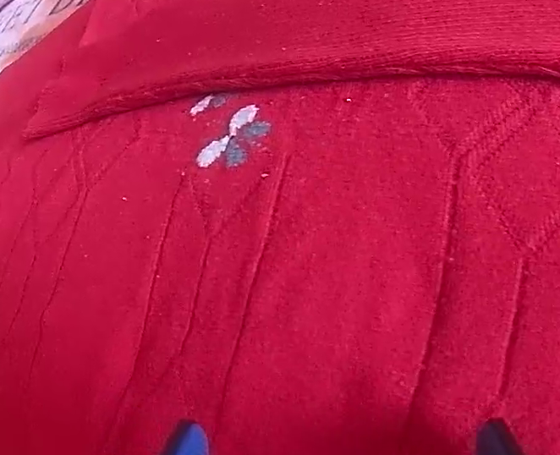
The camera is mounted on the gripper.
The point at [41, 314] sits 20.9 centimetres from the camera.
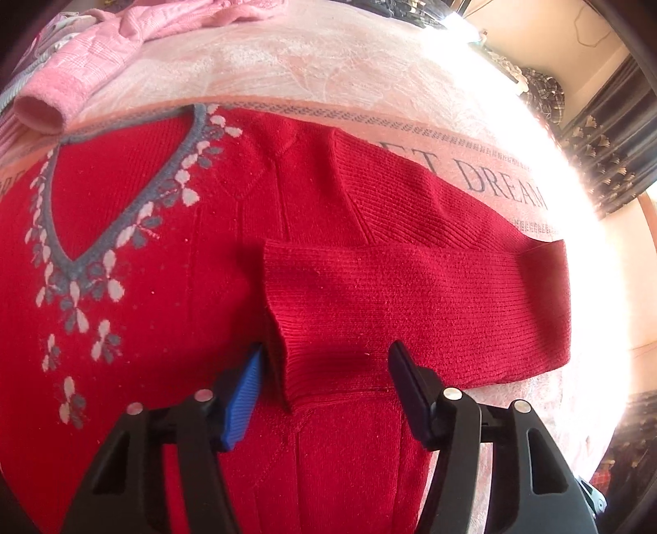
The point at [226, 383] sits 7.8 centimetres from the camera.
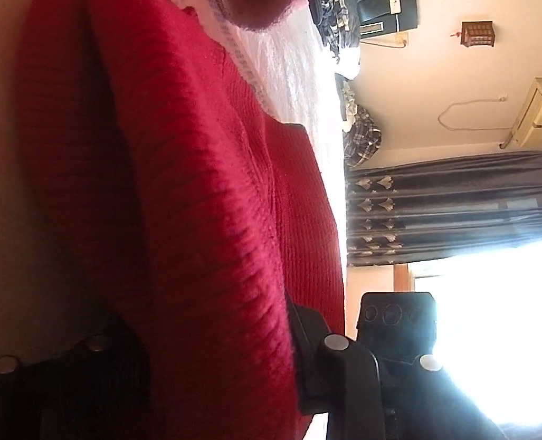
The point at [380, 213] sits 274.7 centimetres from the camera.
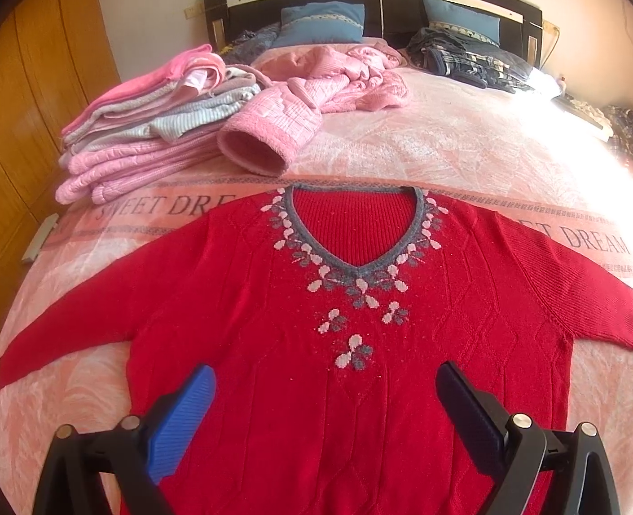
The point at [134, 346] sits 22.1 centimetres from the camera.
